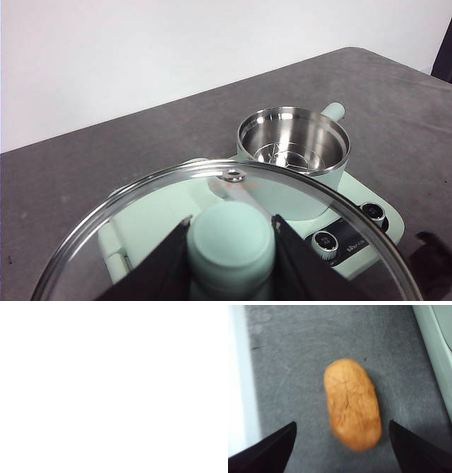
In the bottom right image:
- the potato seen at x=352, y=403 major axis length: 4 inches
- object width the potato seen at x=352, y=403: 2 inches
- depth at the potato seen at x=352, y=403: 6 inches
